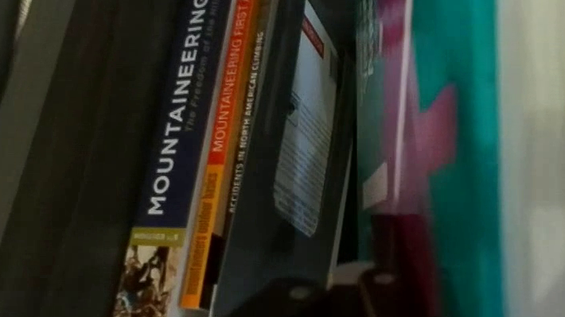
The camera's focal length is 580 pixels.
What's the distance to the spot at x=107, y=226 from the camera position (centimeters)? Approximately 31.1cm.
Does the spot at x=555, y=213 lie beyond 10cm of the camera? No
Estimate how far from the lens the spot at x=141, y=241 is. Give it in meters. It's about 0.313m away.
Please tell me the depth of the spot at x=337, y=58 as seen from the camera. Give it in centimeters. Somewhere near 44.5cm.
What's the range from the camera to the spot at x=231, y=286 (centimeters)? It's roughly 29.5cm from the lens.
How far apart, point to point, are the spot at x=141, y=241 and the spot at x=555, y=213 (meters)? approx 0.275m
